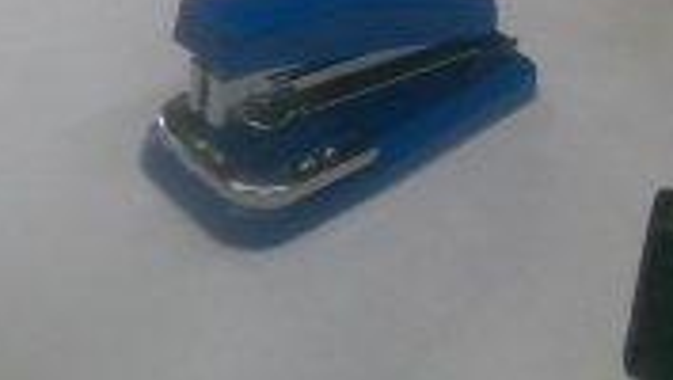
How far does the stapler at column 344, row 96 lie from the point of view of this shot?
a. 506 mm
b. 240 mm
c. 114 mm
b
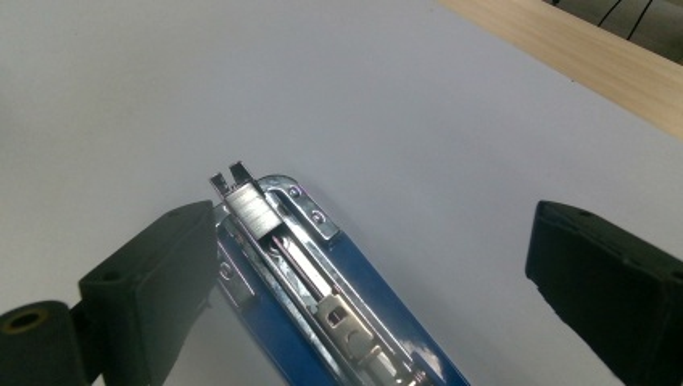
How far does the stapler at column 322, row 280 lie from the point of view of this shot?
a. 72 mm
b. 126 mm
b
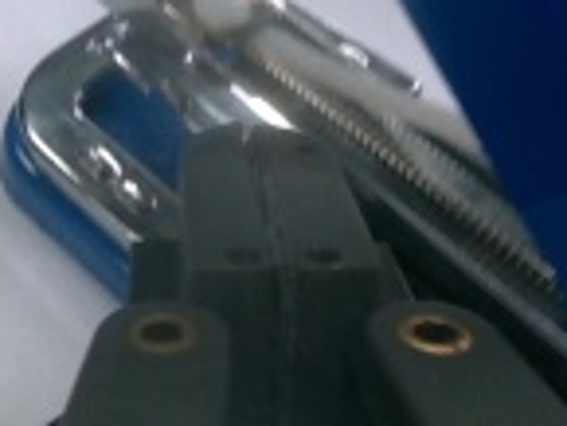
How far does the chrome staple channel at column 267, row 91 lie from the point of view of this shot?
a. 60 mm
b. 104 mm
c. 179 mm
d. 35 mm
b
